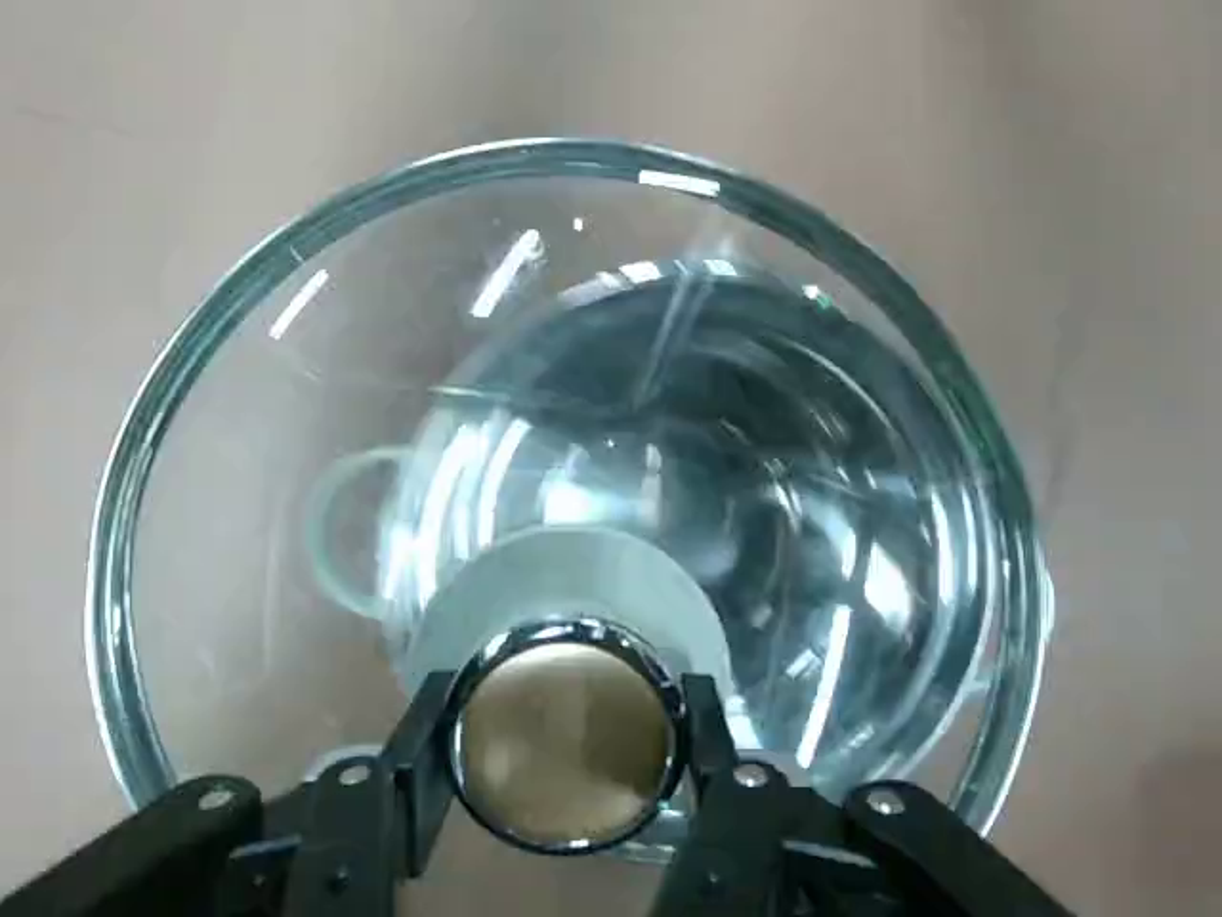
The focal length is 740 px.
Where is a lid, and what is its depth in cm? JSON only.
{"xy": [569, 339], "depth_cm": 24.3}
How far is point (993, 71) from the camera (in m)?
0.40
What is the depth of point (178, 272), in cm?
39.9
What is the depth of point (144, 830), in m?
0.10
